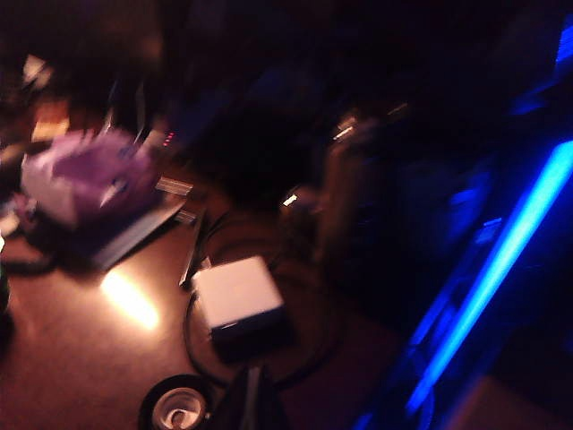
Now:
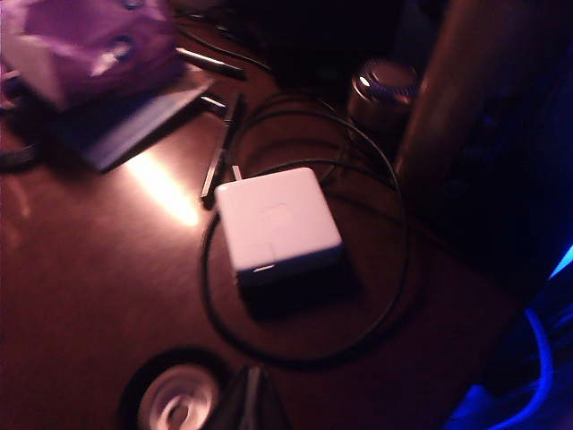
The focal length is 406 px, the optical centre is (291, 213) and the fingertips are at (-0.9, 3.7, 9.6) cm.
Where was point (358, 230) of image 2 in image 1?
[295, 298]
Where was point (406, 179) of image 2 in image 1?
[323, 261]
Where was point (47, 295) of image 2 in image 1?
[70, 359]
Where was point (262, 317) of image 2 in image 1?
[229, 361]
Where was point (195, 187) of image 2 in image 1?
[174, 278]
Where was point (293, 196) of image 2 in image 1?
[248, 276]
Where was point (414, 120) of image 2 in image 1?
[321, 224]
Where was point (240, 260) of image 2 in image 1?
[213, 320]
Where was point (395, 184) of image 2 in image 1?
[316, 265]
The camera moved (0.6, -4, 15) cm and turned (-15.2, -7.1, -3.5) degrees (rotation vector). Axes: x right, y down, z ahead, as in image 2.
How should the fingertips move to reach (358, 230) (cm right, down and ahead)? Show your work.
In image 1: (295, 298)
Lens distortion: small
Without the rotation = (295, 298) rotated by (15.2, 7.1, 3.5) degrees = (343, 191)
Parallax in y = 191 − 230 = -39 px
Pixels from centre = 191 − 213 = -22 px
Depth = (focal length × move down − pixels from centre × move ahead) / parallax = (406 × (-4) − (-22) × 15) / (-39) = (-1624 − (-330)) / (-39) = -1294 / (-39) = 33.2 cm
Right of the camera = (x − centre x) × depth / focal length = (358 − 291) × 33.2 / 406 = 5.5 cm
Down from the camera = (y − centre y) × depth / focal length = (230 − 213) × 33.2 / 406 = 1.4 cm
Offset = (right, down, depth) − fingertips = (5.5, 1.4, 33.2) − (-0.9, 3.7, 9.6) = (6.4, -2.3, 23.6) cm
Would the fingertips close on that exact spot? no
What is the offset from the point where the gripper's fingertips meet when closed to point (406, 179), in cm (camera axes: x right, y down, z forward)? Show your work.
In image 1: (323, 261)
Lens distortion: small
Without the rotation = (323, 261) rotated by (15.2, 7.1, 3.5) degrees = (375, 156)
Parallax in x = 375 − 406 = -31 px
Pixels from centre = 375 − 291 = 84 px
Depth = (focal length × move right − pixels from centre × move ahead) / parallax = (406 × 0.6 − 84 × 15) / (-31) = (243.6 − 1260) / (-31) = -1016.4 / (-31) = 32.8 cm
Right of the camera = (x − centre x) × depth / focal length = (406 − 291) × 32.8 / 406 = 9.3 cm
Down from the camera = (y − centre y) × depth / focal length = (179 − 213) × 32.8 / 406 = -2.7 cm
Offset = (right, down, depth) − fingertips = (9.3, -2.7, 32.8) − (-0.9, 3.7, 9.6) = (10.2, -6.4, 23.2) cm
Would the fingertips close on that exact spot? no
